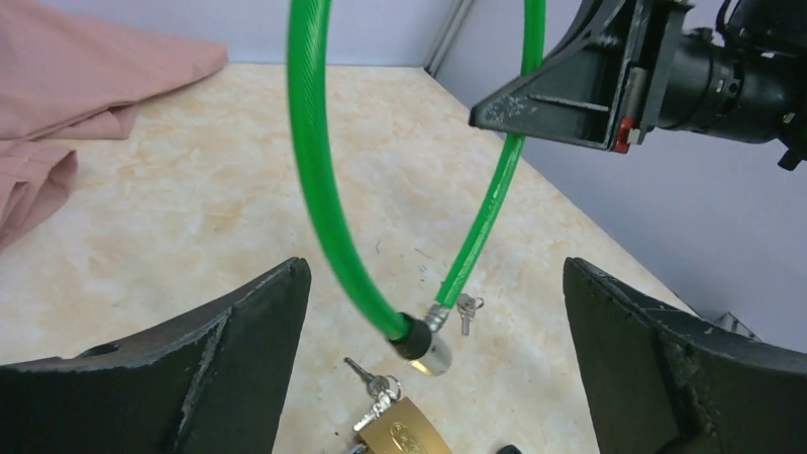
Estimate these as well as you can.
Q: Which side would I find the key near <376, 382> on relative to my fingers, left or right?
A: left
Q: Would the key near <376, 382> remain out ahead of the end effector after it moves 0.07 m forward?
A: no
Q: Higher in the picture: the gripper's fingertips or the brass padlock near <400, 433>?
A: the gripper's fingertips
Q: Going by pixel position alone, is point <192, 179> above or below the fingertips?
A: above
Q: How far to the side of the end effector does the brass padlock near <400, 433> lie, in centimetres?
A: left 2.5 cm
